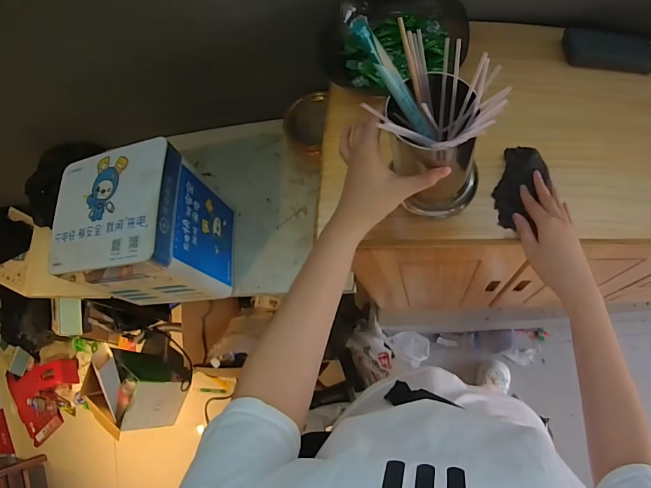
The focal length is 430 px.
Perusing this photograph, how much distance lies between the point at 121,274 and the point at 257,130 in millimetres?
877

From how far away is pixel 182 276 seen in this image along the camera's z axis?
720 mm

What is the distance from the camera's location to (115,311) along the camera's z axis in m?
1.582

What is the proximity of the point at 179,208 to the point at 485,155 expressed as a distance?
1.614 ft

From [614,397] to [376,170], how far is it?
1.137ft

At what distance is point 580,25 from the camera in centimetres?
53.2

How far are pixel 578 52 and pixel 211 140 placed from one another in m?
0.818

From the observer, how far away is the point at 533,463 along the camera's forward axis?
0.274 metres

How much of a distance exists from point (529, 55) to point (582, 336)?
0.469m

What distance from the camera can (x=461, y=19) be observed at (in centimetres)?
56.0

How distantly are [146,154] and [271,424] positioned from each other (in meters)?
0.494

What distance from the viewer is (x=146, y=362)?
1.607m

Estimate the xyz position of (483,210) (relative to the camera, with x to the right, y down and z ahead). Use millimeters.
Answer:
(207, -46, 540)

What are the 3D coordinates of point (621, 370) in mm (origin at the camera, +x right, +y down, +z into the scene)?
(301, 135, 356)

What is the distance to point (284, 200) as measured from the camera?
3.026 feet

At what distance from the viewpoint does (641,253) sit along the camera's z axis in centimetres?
54.5

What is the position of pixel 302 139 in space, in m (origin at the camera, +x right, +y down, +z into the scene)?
(-0.052, -0.217, 0.883)

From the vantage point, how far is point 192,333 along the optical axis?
1.396 m
